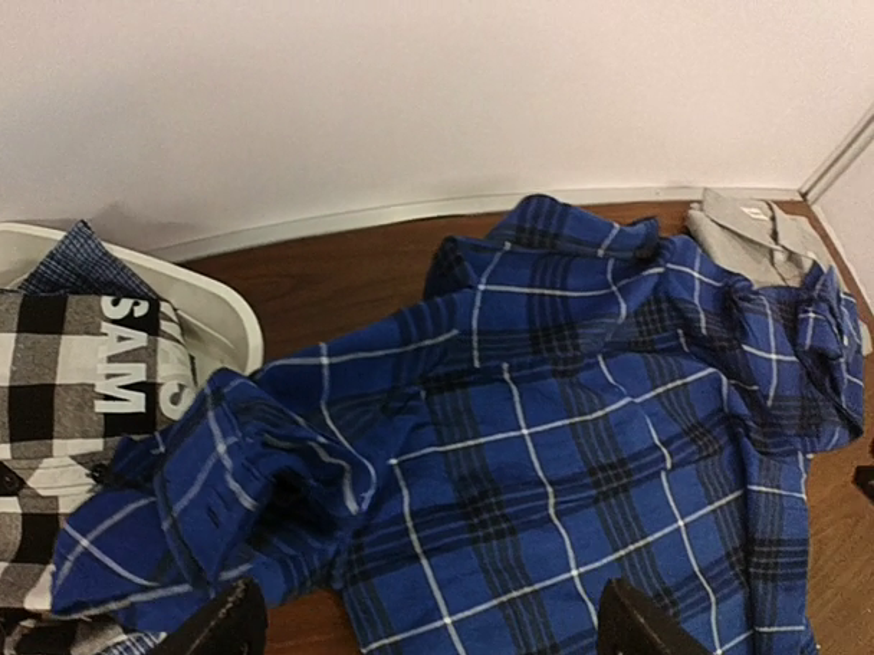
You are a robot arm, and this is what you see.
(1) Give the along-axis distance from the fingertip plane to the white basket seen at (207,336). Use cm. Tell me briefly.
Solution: 26.6 centimetres more.
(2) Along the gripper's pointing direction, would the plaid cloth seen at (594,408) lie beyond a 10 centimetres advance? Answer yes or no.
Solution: yes
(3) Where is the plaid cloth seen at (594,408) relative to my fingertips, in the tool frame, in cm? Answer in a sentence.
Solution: The gripper should go 13.0 centimetres right, 10.0 centimetres down and 25.7 centimetres forward.
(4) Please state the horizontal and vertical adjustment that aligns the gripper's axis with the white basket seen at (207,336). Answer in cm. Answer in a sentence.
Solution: It's 17.6 centimetres left and 4.3 centimetres down.
